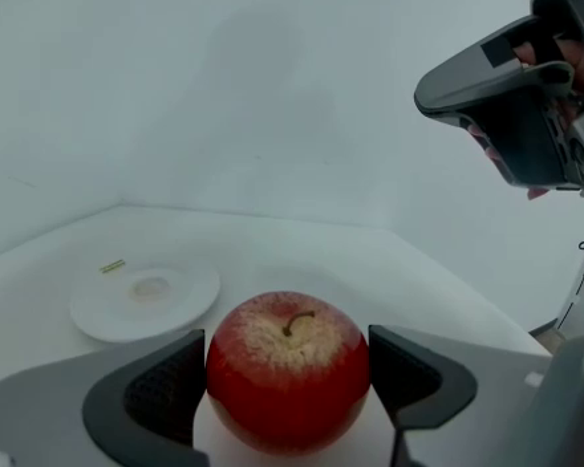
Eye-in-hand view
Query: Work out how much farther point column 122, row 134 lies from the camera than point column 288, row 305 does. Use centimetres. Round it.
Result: 33
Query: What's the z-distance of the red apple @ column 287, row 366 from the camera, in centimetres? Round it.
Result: 7
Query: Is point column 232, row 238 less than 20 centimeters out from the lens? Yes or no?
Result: no
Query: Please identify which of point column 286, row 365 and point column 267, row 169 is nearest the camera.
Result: point column 286, row 365
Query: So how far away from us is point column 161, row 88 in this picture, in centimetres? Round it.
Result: 40
